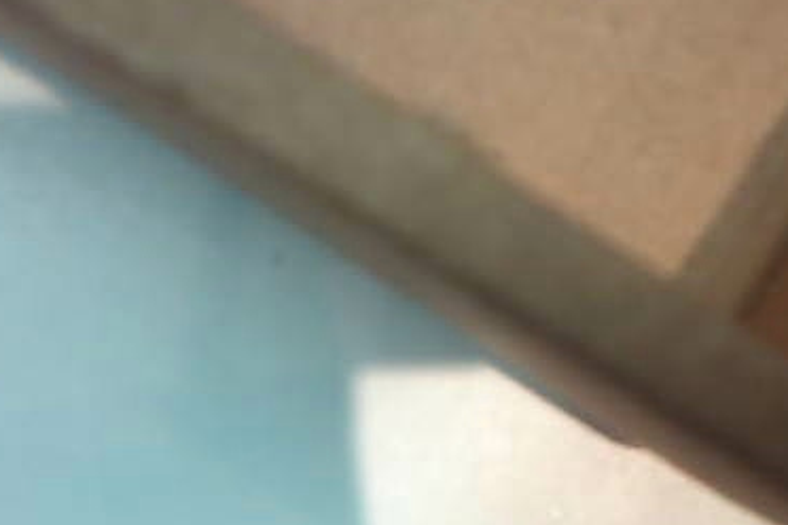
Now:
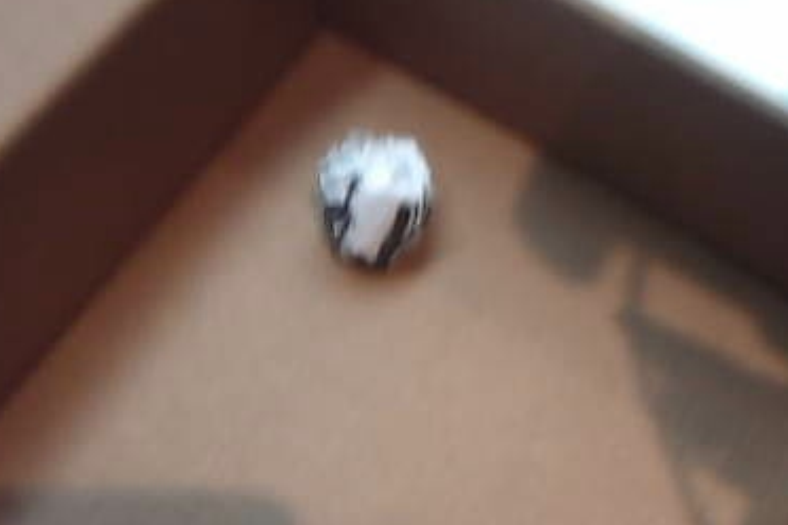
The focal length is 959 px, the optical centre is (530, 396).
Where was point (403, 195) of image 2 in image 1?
out of view
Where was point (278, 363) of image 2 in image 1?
out of view
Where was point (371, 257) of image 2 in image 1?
out of view
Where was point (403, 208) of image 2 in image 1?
out of view
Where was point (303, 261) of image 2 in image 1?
out of view
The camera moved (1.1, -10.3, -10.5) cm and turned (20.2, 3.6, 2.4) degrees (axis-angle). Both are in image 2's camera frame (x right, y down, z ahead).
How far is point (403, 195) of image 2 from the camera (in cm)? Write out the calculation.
Same point in image 1: out of view, so can't triangulate
Depth ≈ 23.7 cm
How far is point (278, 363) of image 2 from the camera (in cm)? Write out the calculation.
Same point in image 1: out of view, so can't triangulate
Depth ≈ 24.3 cm
